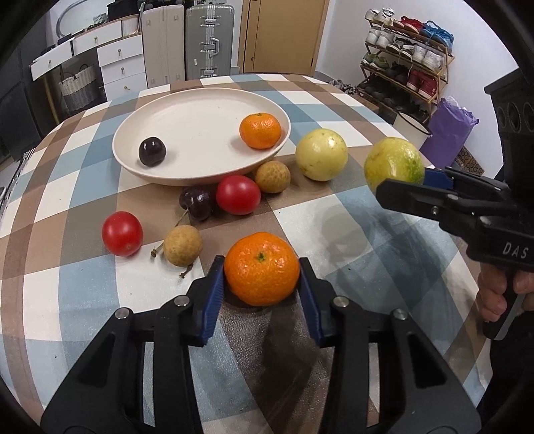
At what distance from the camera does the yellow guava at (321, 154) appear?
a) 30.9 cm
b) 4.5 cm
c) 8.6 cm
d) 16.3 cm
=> d
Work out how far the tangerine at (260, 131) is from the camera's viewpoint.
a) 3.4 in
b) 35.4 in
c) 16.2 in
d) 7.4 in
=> d
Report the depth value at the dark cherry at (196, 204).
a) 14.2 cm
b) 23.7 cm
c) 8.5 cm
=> a
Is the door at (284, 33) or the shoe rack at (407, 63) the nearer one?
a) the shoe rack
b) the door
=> a
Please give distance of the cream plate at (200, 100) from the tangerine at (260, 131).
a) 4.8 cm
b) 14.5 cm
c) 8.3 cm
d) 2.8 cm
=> b
